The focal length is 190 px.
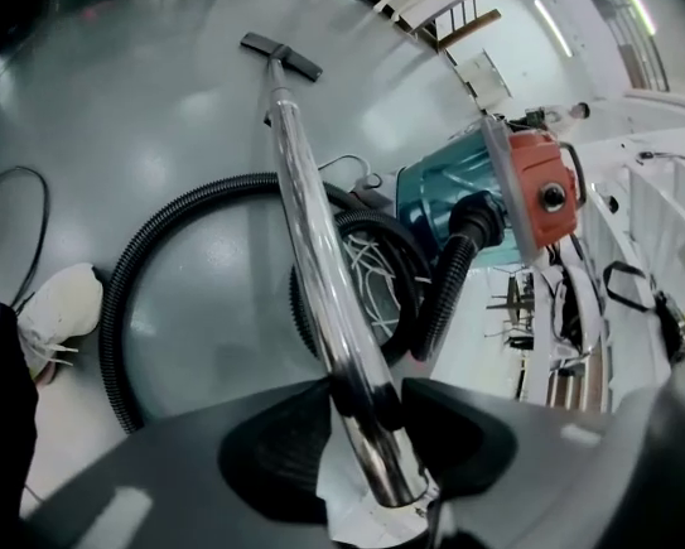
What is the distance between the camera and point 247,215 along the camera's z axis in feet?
1.079

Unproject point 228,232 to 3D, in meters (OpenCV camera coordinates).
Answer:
(-0.198, -0.074, 0.309)

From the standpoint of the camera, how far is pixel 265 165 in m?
0.356

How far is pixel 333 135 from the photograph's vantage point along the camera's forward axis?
0.461 metres

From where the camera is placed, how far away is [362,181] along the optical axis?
15.67 inches

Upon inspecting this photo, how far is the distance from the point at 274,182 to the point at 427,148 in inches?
31.23

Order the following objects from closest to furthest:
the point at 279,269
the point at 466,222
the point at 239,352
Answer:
the point at 466,222
the point at 239,352
the point at 279,269

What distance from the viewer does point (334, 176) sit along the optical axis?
0.446 meters

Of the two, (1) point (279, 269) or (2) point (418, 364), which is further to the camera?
(2) point (418, 364)

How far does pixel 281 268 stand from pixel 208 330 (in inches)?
6.50

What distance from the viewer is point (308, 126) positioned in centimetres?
42.2

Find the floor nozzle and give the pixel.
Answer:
[281,54]

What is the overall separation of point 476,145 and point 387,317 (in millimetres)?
418

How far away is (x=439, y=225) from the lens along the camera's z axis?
1.073 feet

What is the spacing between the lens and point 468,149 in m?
0.263

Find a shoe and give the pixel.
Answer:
(67,311)

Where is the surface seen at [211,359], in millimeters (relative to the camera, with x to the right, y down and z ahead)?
(-218, 134, 266)

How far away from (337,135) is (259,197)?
0.994 ft

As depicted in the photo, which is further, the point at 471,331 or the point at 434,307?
the point at 471,331
